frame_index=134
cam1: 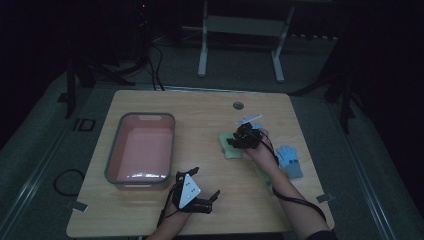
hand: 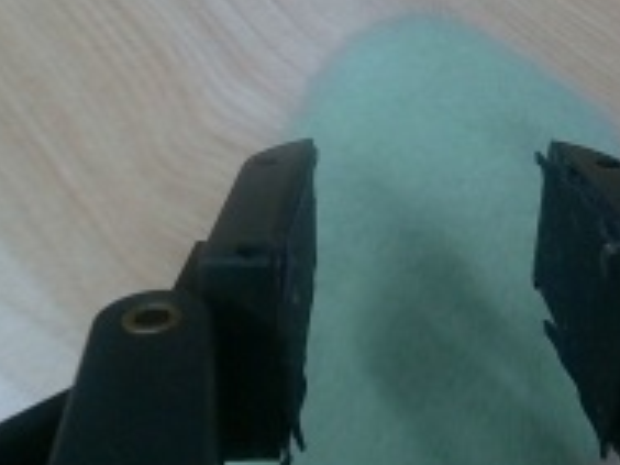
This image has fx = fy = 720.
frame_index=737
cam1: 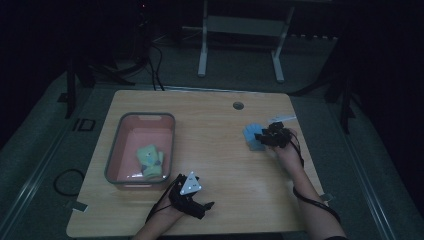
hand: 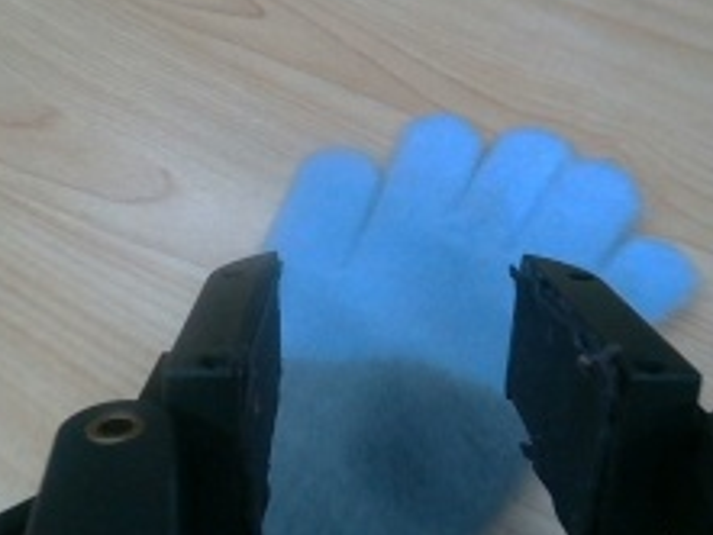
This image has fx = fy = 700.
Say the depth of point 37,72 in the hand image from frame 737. 19.2 centimetres
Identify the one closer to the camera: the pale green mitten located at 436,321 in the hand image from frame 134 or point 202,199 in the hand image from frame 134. the pale green mitten located at 436,321 in the hand image from frame 134
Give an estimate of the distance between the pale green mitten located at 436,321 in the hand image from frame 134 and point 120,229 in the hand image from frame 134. 7.7 centimetres
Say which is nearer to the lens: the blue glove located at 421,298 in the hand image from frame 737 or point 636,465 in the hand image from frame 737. point 636,465 in the hand image from frame 737
